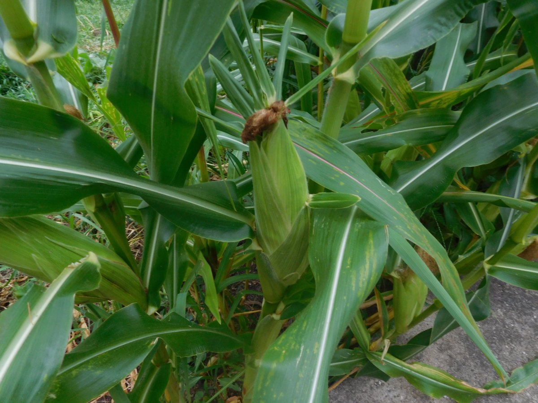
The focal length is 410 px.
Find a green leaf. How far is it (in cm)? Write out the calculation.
Position in the image: (381, 209)
Edge pixels: (291, 121), (504, 372)
Apparent span = √((504 − 291)² + (372 − 121)²) = 329 px
Physical span ≈ 42.0 cm
Depth = focal length × physical span ÷ apparent span = 410 × 42.0 ÷ 329 = 52.3 cm
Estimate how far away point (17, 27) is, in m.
0.412
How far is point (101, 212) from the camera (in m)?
0.547
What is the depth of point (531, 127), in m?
0.641
